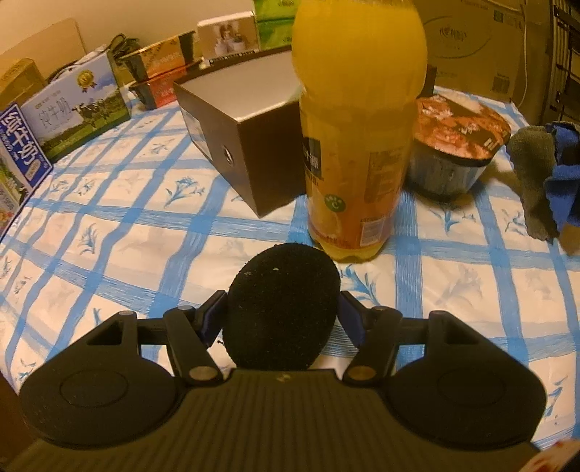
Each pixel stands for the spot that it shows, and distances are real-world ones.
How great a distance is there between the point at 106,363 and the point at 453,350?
0.321 feet

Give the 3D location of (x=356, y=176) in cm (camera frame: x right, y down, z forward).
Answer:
(5.0, -3.6, 17.6)

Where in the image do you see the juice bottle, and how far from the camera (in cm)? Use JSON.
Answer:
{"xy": [357, 127], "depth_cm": 14.9}

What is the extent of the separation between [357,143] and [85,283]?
1.094 feet

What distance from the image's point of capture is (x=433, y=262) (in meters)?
0.243

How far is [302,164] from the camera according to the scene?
288 millimetres

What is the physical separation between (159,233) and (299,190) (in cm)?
17.6

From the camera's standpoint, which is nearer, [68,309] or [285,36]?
[68,309]

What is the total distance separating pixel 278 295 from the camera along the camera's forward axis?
142 millimetres

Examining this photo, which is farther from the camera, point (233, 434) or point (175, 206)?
point (175, 206)

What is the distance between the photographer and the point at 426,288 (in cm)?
22.6

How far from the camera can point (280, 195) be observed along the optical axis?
0.303 m

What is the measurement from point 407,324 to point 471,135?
26.2 cm

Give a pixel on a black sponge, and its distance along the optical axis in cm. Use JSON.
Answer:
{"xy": [281, 305], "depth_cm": 13.9}

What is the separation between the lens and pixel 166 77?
556mm

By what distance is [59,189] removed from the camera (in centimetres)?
42.4

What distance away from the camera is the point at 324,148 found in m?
0.172

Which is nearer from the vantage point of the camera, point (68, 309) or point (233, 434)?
point (233, 434)

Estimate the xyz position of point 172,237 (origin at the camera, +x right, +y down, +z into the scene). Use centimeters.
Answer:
(-12.9, 0.9, 29.9)
